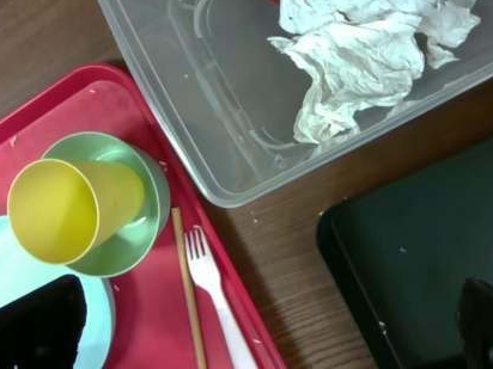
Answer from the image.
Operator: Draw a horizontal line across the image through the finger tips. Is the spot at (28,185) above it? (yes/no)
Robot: yes
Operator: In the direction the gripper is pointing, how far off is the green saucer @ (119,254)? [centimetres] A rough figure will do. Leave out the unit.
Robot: 19
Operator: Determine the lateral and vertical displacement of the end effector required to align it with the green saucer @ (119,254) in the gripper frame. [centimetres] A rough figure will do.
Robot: left by 13 and down by 14
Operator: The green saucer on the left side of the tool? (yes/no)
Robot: yes
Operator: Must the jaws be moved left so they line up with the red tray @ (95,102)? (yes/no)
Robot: yes
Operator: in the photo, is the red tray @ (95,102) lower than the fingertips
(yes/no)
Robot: no
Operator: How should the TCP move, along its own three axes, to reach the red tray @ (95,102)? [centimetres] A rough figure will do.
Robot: left by 16, down by 3 and forward by 27
